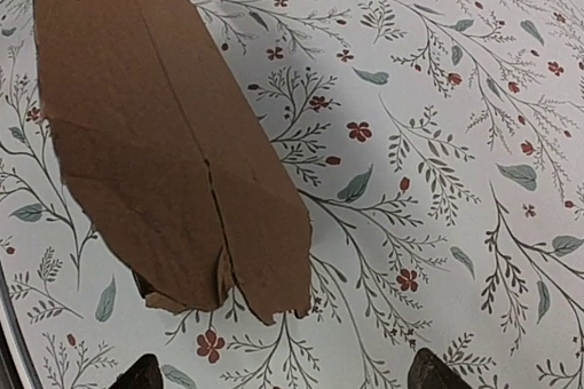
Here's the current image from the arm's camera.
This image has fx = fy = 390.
<question>Which way, right or left, should you tell someone standing in front of the camera and facing it to turn so the cardboard at x=170, y=164 is straight ahead?
A: left
B: right</question>
<answer>B</answer>
<question>If grasping right here misses the red flower at x=211, y=343, was the gripper too far to the left or right in the camera view?
A: left
B: right</question>
<answer>B</answer>
